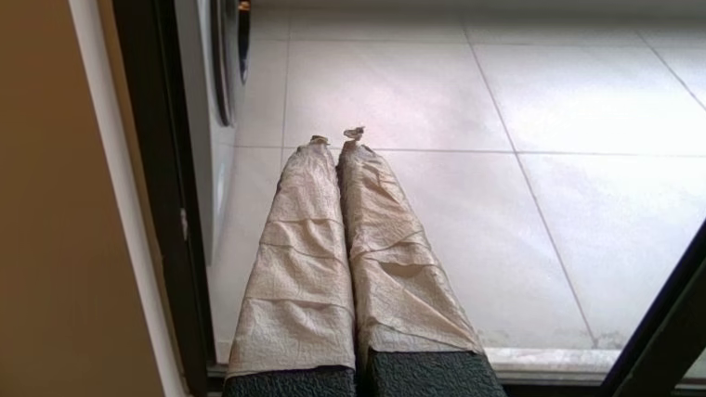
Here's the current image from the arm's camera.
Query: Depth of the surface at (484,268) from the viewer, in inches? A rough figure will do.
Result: 53 in
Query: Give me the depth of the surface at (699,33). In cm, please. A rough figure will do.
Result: 232 cm
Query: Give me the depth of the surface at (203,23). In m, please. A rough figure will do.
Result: 0.89 m
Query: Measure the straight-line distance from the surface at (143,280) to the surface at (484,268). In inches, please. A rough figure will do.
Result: 34 in
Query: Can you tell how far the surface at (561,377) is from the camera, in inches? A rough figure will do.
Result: 43 in
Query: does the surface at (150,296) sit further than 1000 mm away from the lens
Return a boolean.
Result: False
